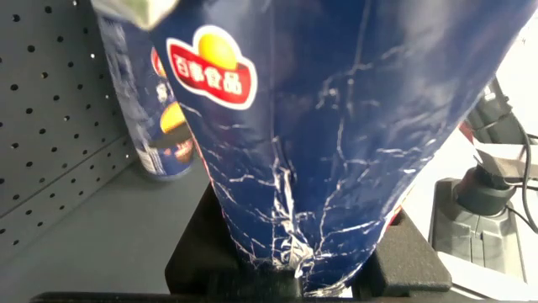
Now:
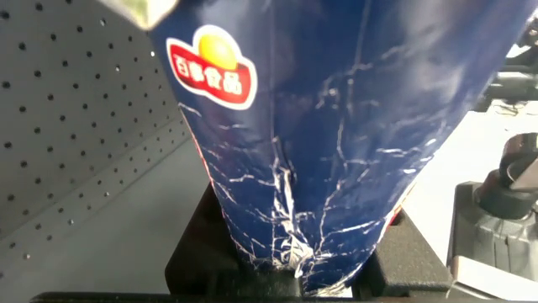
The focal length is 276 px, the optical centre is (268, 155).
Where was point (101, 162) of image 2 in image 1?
[75, 158]
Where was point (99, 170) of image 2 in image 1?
[73, 167]
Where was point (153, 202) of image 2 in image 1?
[133, 201]
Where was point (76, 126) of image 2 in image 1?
[45, 120]
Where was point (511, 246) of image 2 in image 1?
[485, 241]
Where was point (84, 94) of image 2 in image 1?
[55, 84]
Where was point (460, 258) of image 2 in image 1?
[439, 254]
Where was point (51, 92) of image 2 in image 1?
[16, 81]
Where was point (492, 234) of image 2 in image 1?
[468, 230]
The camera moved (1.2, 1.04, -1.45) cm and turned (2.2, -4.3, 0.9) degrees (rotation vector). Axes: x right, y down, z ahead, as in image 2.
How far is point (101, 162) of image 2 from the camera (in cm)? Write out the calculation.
Same point in image 1: (75, 158)
Lens distortion: small
Without the rotation = (75, 158) rotated by (-2.2, 4.3, -0.9) degrees = (104, 171)
Shift in y = 171 - 162 = 9 px, too small to triangulate
Depth by eye: about 33.5 cm
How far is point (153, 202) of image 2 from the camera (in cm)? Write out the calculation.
Same point in image 1: (133, 201)
Lens distortion: small
Without the rotation = (133, 201) rotated by (-2.2, 4.3, -0.9) degrees = (158, 212)
Shift in y = 212 - 202 = 10 px
Pixels from centre = 212 - 155 = 57 px
Depth = (focal length * move down - pixels from centre * move ahead) / shift = (276 * 1.04 - 57 * (-1.45)) / 10 = (287.04 - (-82.65)) / 10 = 369.69 / 10 = 37.0 cm
